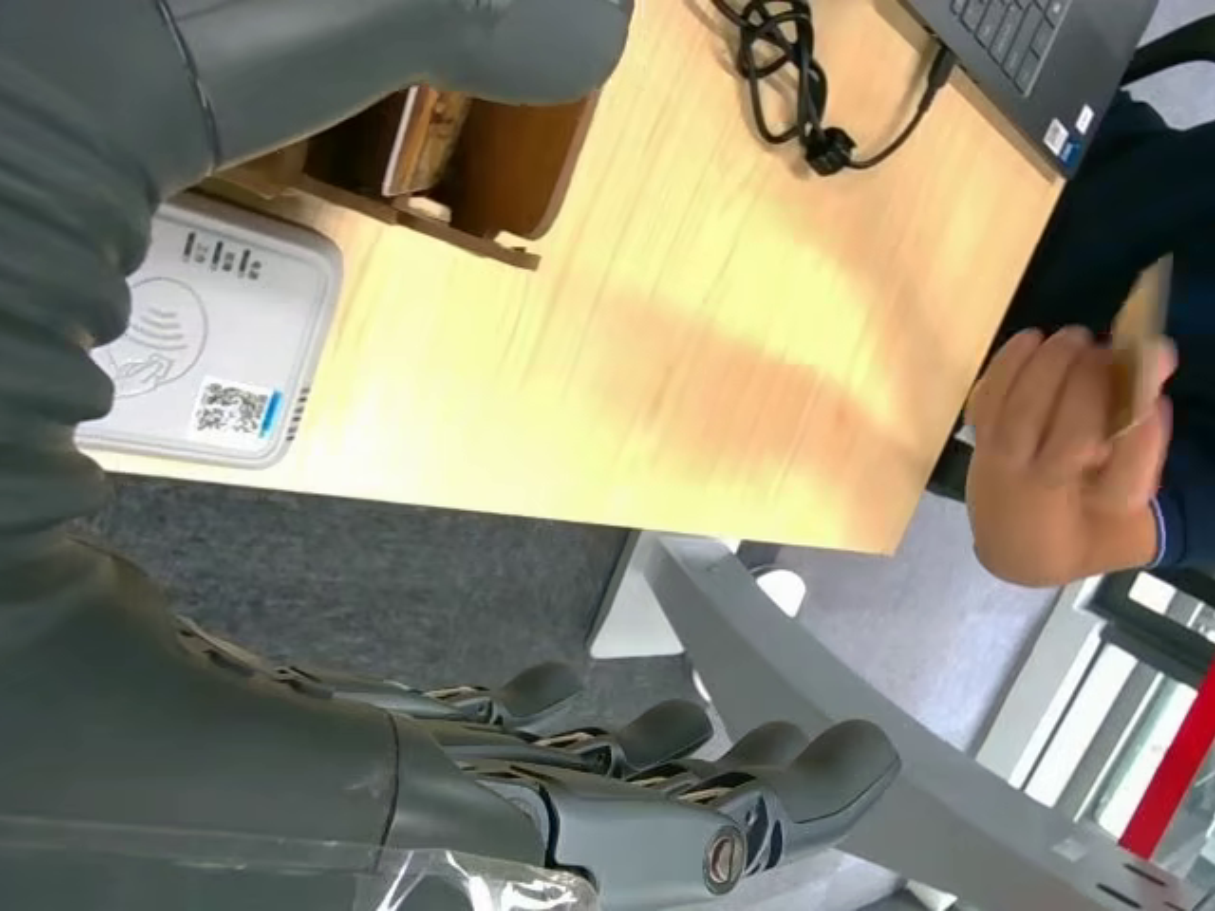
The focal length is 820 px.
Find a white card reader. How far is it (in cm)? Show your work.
Location: (215, 333)
Edges: (176, 457), (250, 214)
Span in the image = sqrt((250 - 176)^2 + (457 - 214)^2) = 254 px
True span: about 8.5 cm
Distance from the camera = focal length * true span / span in the image = 820 * 8.5 / 254 = 27.4 cm
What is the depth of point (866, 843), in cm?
124.5
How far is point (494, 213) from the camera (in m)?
0.212
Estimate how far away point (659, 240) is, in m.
0.398
